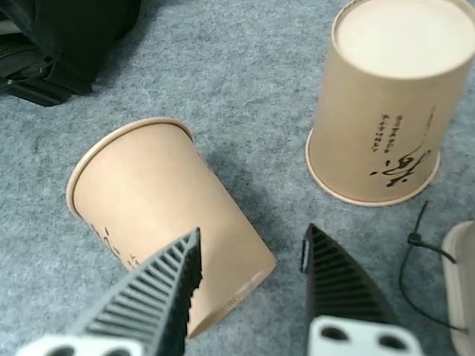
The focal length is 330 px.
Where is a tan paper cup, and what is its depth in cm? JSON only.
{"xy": [142, 187], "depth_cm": 15.0}
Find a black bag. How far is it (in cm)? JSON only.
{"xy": [50, 61], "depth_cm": 24.3}
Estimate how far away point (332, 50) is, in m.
0.138
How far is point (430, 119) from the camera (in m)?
0.138
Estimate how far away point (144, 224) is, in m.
0.146
